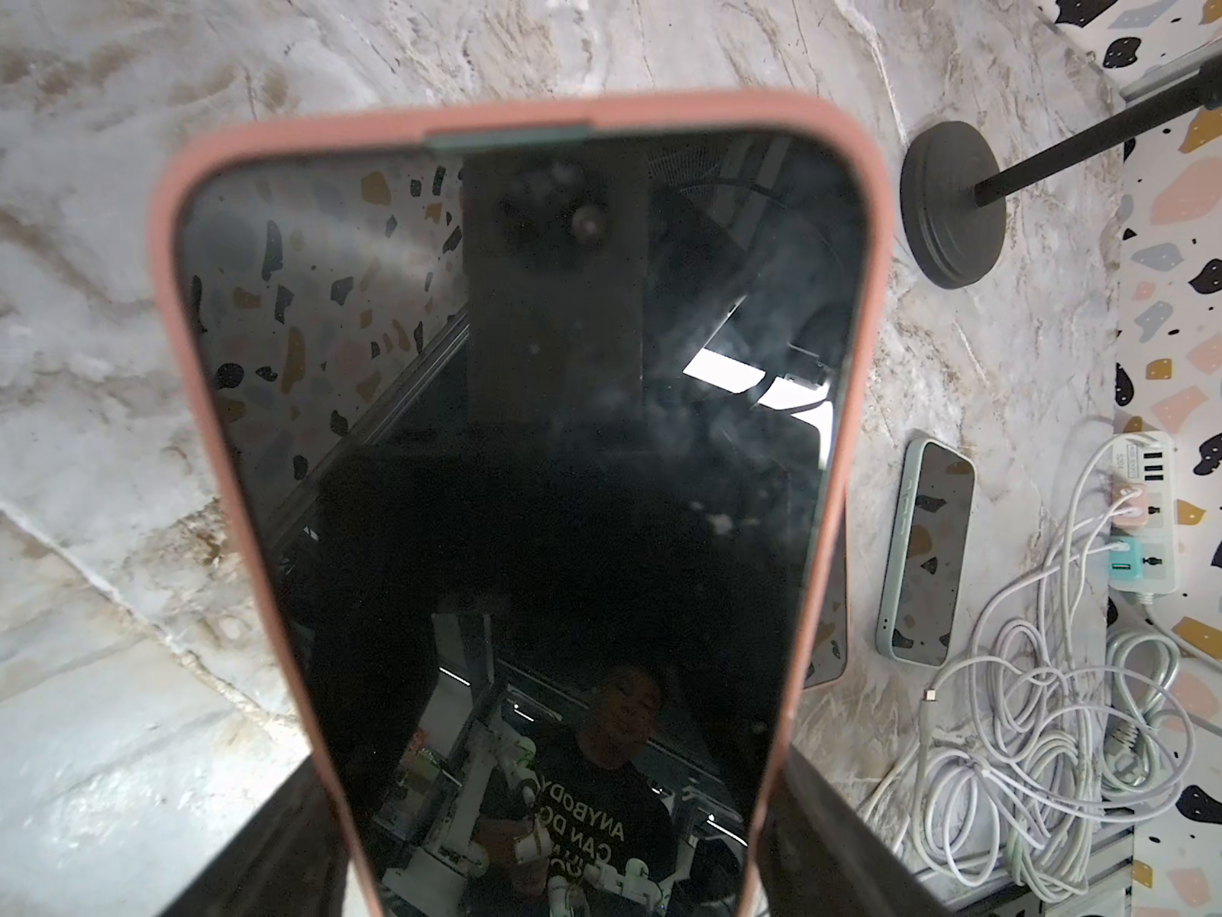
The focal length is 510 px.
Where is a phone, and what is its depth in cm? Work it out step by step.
Location: (939, 479)
Endpoints: (910, 661), (943, 444)
Size in the image = √((943 - 910)² + (661 - 444)²) = 219 px
Real size ≈ 14.8 cm
Depth = focal length · real size / size in the image = 510 · 14.8 / 219 = 34.5 cm
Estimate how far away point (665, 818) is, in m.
0.081
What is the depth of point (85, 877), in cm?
17.5
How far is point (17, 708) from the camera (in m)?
0.168
